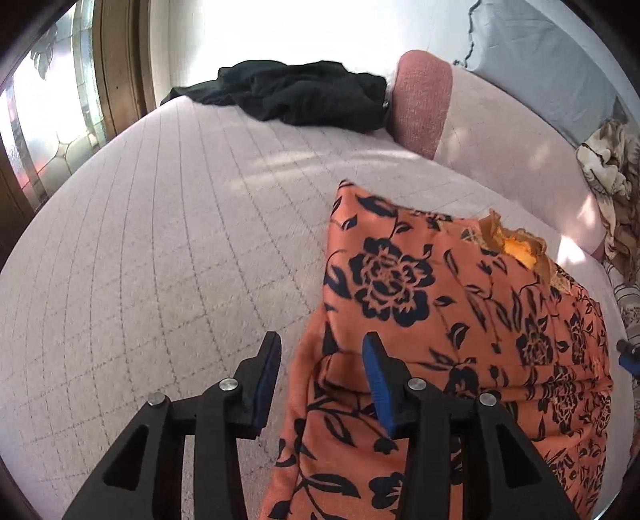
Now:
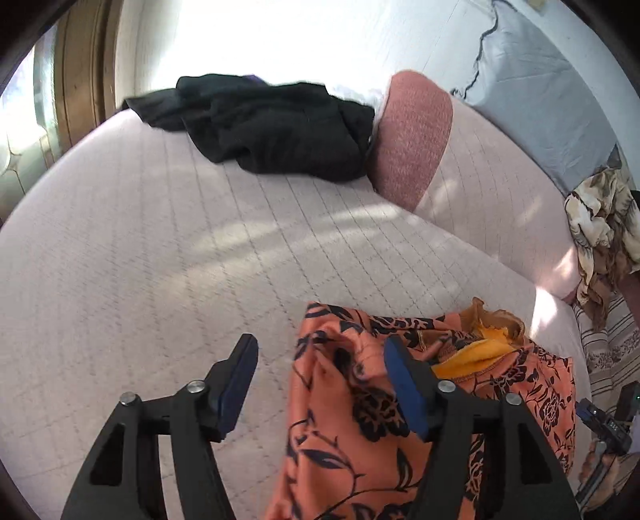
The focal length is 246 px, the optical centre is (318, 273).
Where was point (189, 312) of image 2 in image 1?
[248, 198]
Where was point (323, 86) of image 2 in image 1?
[340, 63]
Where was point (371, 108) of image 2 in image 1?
[382, 78]
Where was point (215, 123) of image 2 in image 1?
[257, 97]
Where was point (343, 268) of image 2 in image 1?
[371, 180]
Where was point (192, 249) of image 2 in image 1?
[249, 166]
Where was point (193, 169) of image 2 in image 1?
[243, 125]
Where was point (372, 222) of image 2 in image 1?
[394, 159]
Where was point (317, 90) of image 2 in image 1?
[336, 66]
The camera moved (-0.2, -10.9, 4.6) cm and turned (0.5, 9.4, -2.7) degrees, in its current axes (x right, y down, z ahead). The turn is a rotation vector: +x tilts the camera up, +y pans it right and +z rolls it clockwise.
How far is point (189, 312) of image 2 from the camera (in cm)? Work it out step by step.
In image 1: (248, 198)
Lens distortion: too large to triangulate
Depth by eye: about 17.4 cm
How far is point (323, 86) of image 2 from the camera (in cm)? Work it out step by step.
In image 1: (340, 63)
Lens distortion: too large to triangulate
Depth by eye: about 31.2 cm
